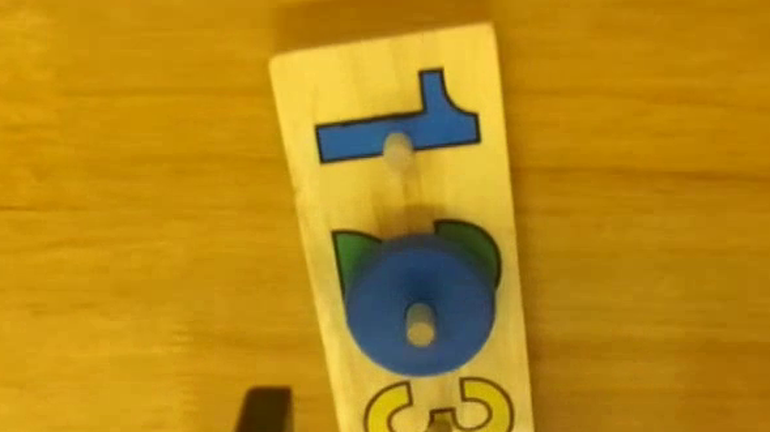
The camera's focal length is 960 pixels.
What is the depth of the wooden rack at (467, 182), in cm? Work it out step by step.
Physical span ≈ 5.5 cm
Edges: (324, 352), (525, 324)
Span in the image = √((525 - 324)² + (352 - 324)²) = 203 px
Distance = focal length × physical span / span in the image = 960 × 5.5 / 203 = 26.0 cm
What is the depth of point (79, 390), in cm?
27.4
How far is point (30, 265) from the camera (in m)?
0.258
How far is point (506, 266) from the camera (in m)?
0.250
